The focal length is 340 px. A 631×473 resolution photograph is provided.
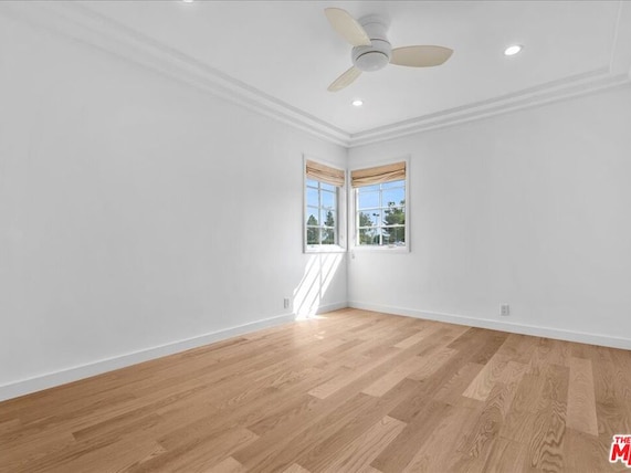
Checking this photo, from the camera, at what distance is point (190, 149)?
3.29 meters

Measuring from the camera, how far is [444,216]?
14.4 feet

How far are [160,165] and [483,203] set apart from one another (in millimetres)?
3612

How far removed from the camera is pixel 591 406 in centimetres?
213

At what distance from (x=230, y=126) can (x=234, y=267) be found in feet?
5.11

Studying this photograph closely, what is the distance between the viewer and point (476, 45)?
2823 millimetres

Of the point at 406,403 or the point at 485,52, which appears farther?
the point at 485,52

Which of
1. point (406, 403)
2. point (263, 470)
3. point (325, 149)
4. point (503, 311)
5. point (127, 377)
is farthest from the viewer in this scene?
point (325, 149)

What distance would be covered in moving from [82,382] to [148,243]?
1.16 m

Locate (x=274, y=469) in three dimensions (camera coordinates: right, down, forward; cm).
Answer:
(-19, 106, 153)

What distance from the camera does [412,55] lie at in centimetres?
259

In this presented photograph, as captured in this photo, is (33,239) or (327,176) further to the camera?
(327,176)

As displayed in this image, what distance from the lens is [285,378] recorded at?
255 cm

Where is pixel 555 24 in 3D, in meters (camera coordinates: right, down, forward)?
(1.80, -1.59, 2.56)

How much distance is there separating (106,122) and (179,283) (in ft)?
4.95

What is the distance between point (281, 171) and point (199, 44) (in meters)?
1.78

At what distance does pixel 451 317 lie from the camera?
4279mm

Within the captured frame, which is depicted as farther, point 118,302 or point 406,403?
point 118,302

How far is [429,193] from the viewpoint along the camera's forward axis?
4.54 meters

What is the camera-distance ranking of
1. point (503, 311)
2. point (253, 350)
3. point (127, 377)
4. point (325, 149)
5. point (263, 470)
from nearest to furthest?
point (263, 470), point (127, 377), point (253, 350), point (503, 311), point (325, 149)

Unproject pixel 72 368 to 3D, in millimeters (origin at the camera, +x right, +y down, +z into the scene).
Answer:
(-1806, 980, 2457)

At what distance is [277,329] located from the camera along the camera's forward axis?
12.9 feet

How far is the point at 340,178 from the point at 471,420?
3.89 m
